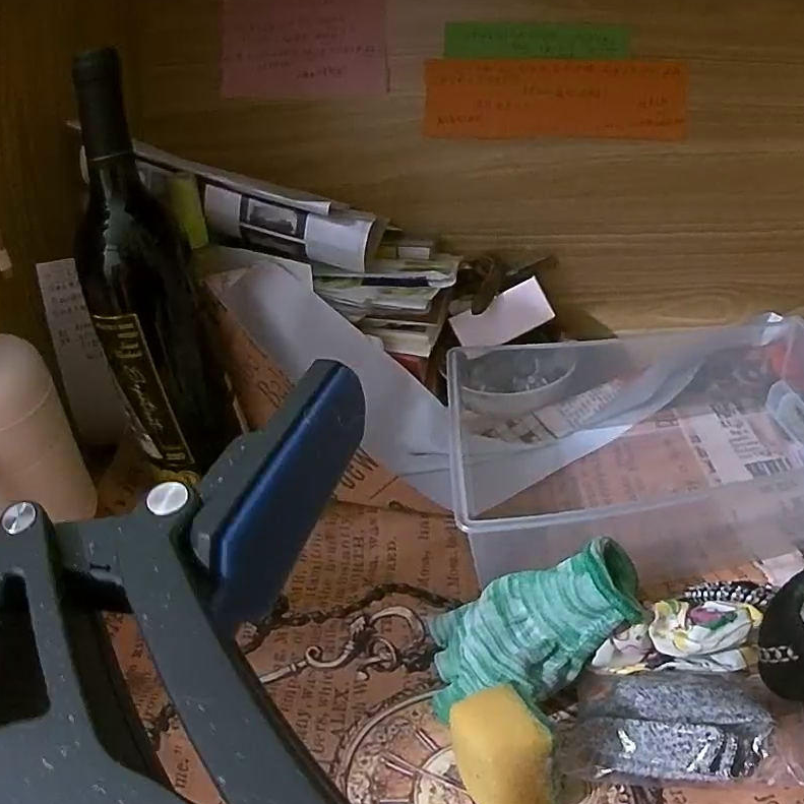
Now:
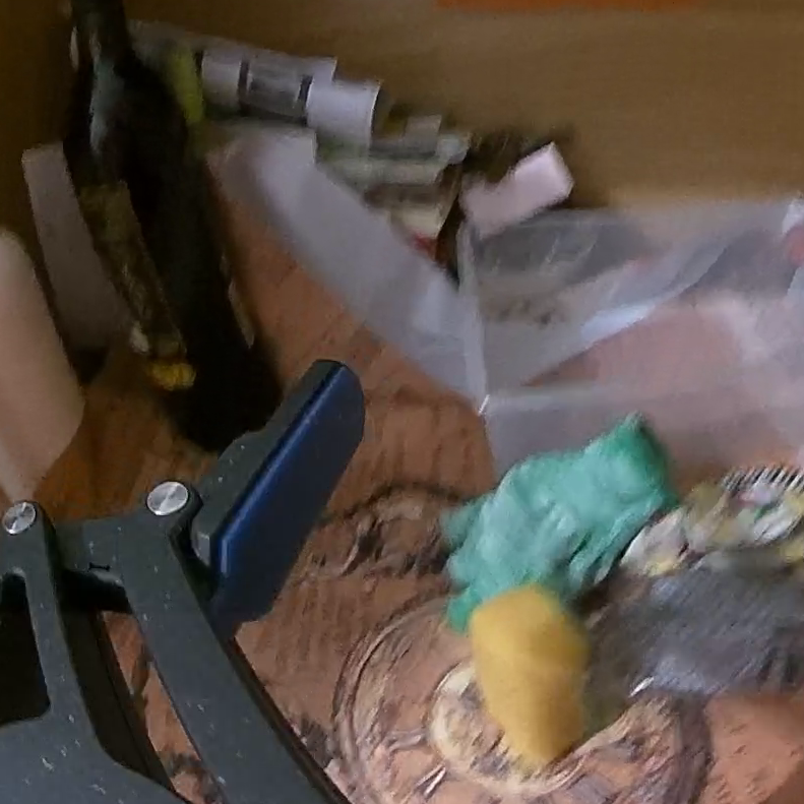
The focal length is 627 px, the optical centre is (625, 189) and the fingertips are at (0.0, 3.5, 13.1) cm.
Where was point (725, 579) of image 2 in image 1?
[683, 681]
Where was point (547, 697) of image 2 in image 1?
[517, 779]
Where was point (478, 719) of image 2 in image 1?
[457, 796]
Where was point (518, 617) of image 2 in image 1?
[494, 709]
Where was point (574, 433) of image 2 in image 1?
[552, 547]
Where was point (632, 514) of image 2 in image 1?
[599, 625]
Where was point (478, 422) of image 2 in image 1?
[462, 536]
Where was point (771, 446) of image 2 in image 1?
[735, 560]
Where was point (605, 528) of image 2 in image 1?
[574, 636]
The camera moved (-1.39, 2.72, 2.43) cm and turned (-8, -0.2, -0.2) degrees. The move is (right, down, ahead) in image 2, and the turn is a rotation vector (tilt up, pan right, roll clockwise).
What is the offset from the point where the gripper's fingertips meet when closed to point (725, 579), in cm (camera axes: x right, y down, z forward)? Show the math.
Match in image 1: (683, 681)
Lens distortion: large, but it mostly cancels out here
Without the rotation = (683, 681) rotated by (8, 0.2, 0.2) degrees = (678, 553)
Shift in x = 678 - 725 = -47 px
Pixels from centre = 678 - 625 = 53 px
Depth = (focal length · move right - pixels from centre · move ahead) / shift = (627 · (-1.39) - 53 · 2.43) / (-47) = (-871.53 - 128.79) / (-47) = -1000.32 / (-47) = 21.3 cm
Right of the camera ≈ 4.0 cm
Down from the camera ≈ 15.6 cm
Offset = (right, down, depth) - fingertips = (4.0, 15.6, 21.3) - (0.0, 3.5, 13.1) = (4.0, 12.1, 8.2) cm
Would the fingertips close on that exact spot? no
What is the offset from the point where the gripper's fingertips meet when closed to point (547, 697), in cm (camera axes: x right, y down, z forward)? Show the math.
Match in image 1: (517, 779)
Lens distortion: too large to triangulate
Depth by eye ≈ 13.6 cm
Right of the camera ≈ -2.3 cm
Down from the camera ≈ 14.7 cm
Offset = (right, down, depth) - fingertips = (-2.3, 14.7, 13.6) - (0.0, 3.5, 13.1) = (-2.3, 11.2, 0.5) cm
Would the fingertips close on that exact spot? no
